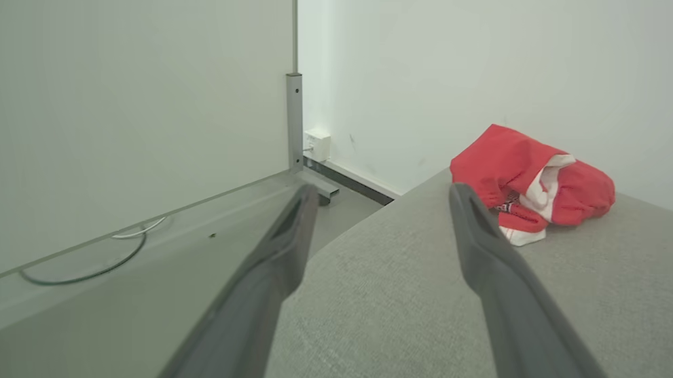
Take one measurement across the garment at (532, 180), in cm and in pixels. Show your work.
Physical size ≈ 14.8 cm
Opposite edges: (486, 131), (573, 224)
Apparent size = sqrt((573 - 486)^2 + (224 - 131)^2) = 127 px
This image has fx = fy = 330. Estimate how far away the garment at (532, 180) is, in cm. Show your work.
Distance from the camera = focal length * physical size / apparent size = 330 * 14.8 / 127 = 38.5 cm
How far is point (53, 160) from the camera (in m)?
0.580
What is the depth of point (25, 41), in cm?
49.2
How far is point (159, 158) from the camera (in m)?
0.722
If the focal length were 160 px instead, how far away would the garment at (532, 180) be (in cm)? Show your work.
Distance from the camera = focal length * physical size / apparent size = 160 * 14.8 / 127 = 18.6 cm
